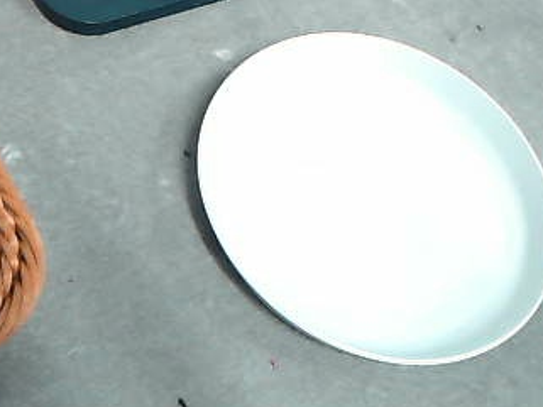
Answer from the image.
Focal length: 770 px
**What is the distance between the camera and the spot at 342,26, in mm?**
About 448 millimetres

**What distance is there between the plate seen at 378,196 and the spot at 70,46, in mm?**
About 173 millimetres

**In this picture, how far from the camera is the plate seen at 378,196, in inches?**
About 15.3 inches

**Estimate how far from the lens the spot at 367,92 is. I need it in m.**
About 0.420 metres

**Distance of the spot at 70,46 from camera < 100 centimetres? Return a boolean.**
True

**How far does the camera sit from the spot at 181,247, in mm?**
About 350 millimetres

